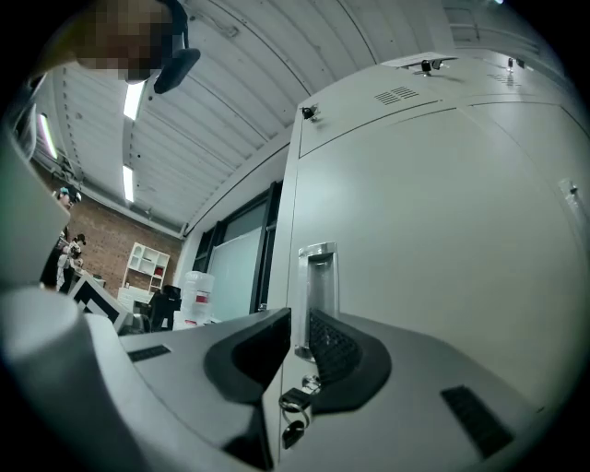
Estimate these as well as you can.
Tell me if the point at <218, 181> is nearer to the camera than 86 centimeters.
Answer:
nope
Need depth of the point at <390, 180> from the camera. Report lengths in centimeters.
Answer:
11.3 centimeters
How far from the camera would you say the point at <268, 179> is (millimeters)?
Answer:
1745 millimeters
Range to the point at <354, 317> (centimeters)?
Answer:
10.3 centimeters
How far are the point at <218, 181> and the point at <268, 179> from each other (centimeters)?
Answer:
104.0 centimeters
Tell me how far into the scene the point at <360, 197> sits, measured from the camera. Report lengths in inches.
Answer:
5.0 inches
